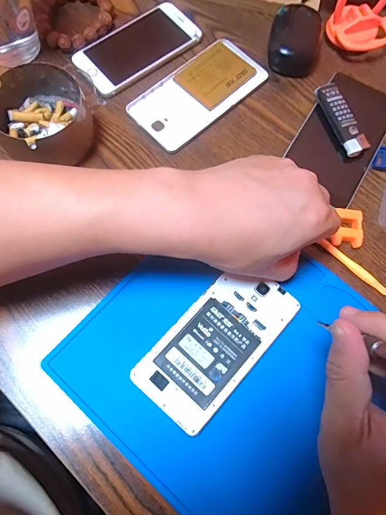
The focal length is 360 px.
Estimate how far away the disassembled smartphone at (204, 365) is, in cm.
29.5
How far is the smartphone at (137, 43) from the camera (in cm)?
38.6
